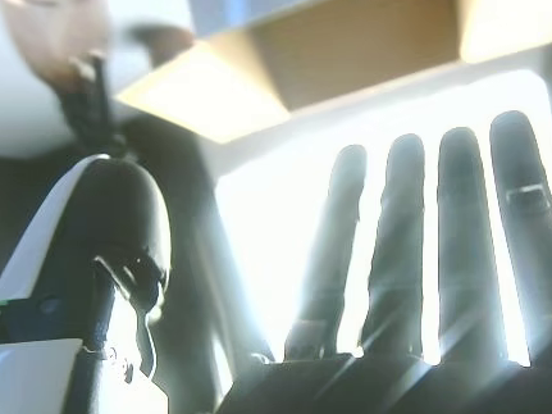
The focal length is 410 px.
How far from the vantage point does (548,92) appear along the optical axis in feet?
1.64

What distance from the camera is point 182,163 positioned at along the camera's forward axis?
2.244ft

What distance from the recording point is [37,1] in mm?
392

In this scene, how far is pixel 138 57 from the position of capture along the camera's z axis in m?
0.53

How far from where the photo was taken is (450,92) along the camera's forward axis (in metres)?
0.54

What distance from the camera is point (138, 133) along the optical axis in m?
0.70

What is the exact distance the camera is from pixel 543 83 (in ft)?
1.65

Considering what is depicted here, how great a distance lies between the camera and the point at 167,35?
1.605ft

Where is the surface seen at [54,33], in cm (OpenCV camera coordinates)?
(-21.9, -17.2, 44.5)

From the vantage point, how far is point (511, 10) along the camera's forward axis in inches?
8.72

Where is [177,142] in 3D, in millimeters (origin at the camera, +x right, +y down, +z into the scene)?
(-153, -100, 682)
